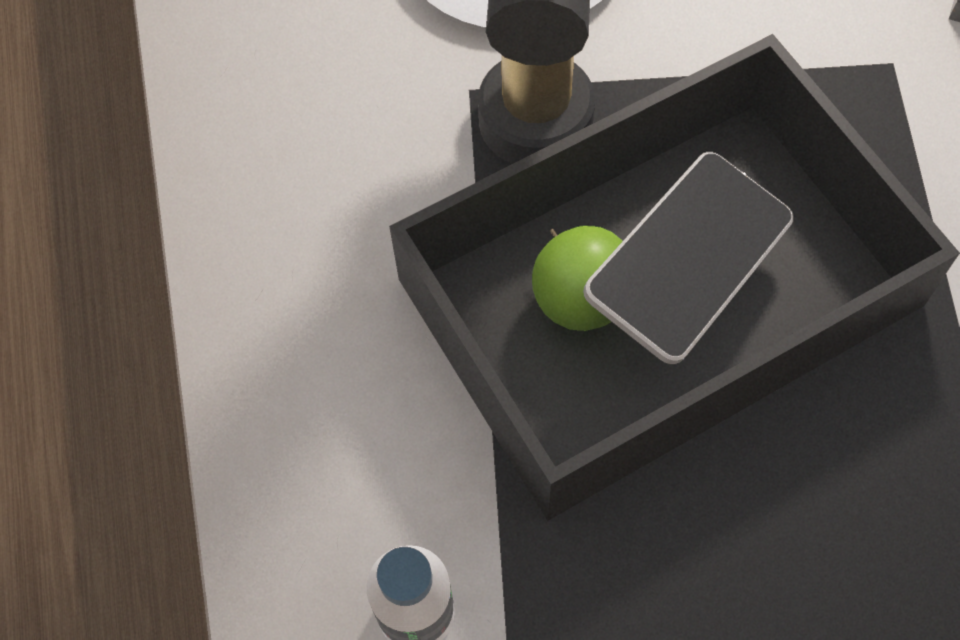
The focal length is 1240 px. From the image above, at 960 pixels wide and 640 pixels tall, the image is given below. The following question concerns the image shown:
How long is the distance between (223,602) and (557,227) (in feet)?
1.112

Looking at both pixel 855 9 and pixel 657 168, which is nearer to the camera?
pixel 657 168

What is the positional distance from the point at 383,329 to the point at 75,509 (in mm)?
274

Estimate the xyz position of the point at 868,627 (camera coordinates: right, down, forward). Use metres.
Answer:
(0.236, 0.187, 0.756)

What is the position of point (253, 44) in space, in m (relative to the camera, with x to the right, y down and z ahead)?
(-0.174, -0.212, 0.958)

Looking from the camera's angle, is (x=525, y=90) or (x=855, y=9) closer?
(x=525, y=90)

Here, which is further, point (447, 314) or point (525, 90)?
point (525, 90)

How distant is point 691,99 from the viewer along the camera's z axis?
85.7 centimetres

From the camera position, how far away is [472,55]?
3.112ft

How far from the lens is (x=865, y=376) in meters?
0.827

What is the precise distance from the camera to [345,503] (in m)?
0.798

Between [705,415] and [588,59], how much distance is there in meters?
0.311

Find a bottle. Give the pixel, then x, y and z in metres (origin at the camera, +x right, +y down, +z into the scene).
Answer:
[411, 595], at (-0.037, 0.149, 0.674)

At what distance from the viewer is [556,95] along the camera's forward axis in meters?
0.854

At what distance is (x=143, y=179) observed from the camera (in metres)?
1.480

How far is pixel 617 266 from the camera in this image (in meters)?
0.780

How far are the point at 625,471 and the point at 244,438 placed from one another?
250mm

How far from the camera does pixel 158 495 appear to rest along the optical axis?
3.958ft
